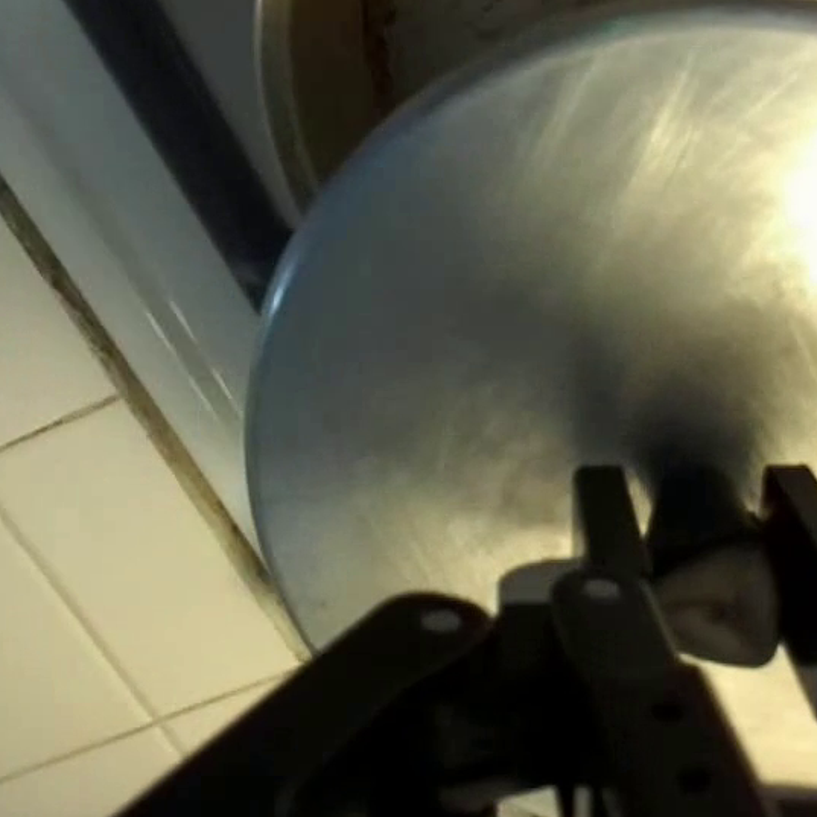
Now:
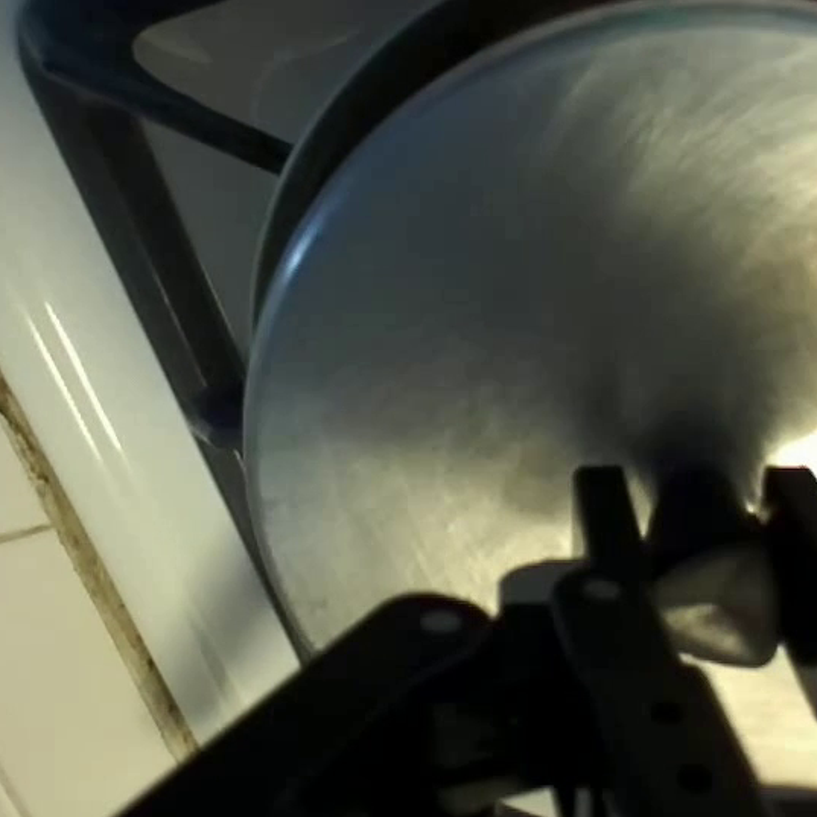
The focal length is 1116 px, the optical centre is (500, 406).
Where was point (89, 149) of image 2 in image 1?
[97, 6]
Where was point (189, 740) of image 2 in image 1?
[283, 603]
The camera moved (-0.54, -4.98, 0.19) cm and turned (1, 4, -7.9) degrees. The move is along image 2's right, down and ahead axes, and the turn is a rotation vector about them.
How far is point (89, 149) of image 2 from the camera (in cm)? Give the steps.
Same point in image 1: (97, 6)
Lens distortion: small
Without the rotation = (97, 6) rotated by (-1, -4, 7.9) degrees = (69, -40)
Disparity in y = -40 − 149 = -189 px
Pixels from centre = -40 − 406 = -446 px
Depth = (focal length × move down − pixels from centre × move ahead) ÷ disparity = (1116 × (-4.98) − (-446) × 0.19) ÷ (-189) = (-5557.68 − (-84.74)) ÷ (-189) = -5472.94 ÷ (-189) = 29.0 cm
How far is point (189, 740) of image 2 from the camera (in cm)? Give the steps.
Same point in image 1: (283, 603)
Lens distortion: small
Without the rotation = (283, 603) rotated by (-1, -4, 7.9) degrees = (173, 589)
Disparity in y = 589 − 740 = -151 px
Pixels from centre = 589 − 406 = 183 px
Depth = (focal length × move down − pixels from centre × move ahead) ÷ disparity = (1116 × (-4.98) − 183 × 0.19) ÷ (-151) = (-5557.68 − 34.77) ÷ (-151) = -5592.45 ÷ (-151) = 37.0 cm
